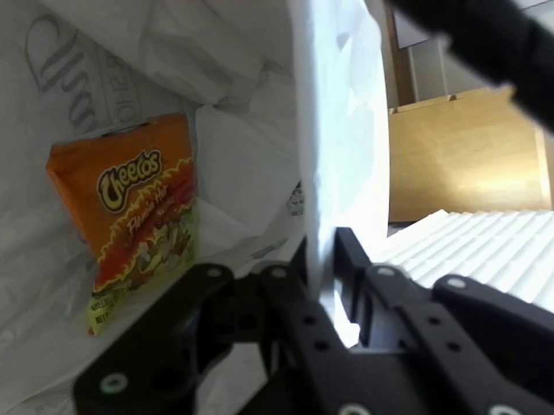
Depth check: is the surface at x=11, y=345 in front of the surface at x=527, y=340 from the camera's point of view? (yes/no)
No

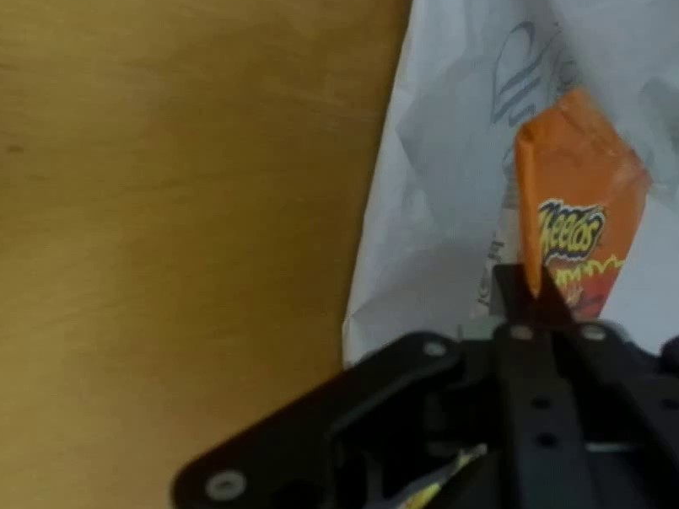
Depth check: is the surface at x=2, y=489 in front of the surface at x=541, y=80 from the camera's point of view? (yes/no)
Yes

